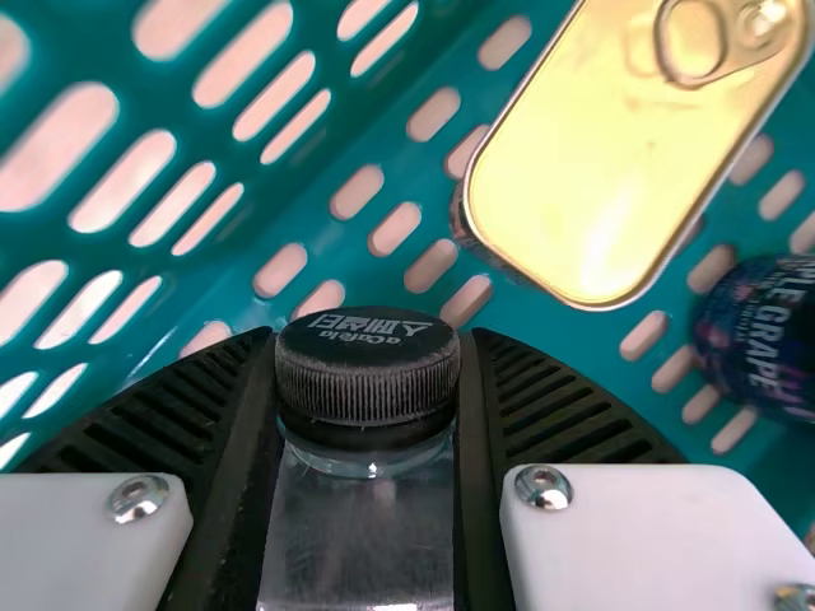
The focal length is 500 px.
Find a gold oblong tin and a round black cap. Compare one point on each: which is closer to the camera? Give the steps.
Gold oblong tin: pixel (615, 140), depth ≈ 12.6 cm
Round black cap: pixel (366, 374), depth ≈ 9.7 cm
Depths: 9.7 < 12.6
Closer: round black cap
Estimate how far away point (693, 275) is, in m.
0.180
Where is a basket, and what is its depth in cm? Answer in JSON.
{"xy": [222, 166], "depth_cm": 11.6}
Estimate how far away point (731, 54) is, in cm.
12.6
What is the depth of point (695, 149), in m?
0.127
